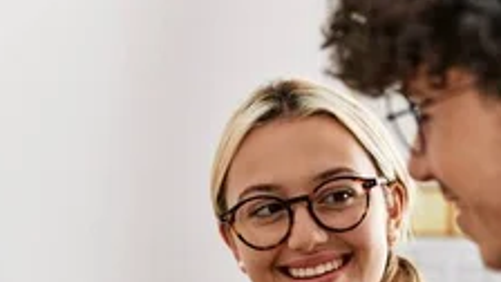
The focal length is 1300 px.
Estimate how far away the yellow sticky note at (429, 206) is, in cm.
303.1
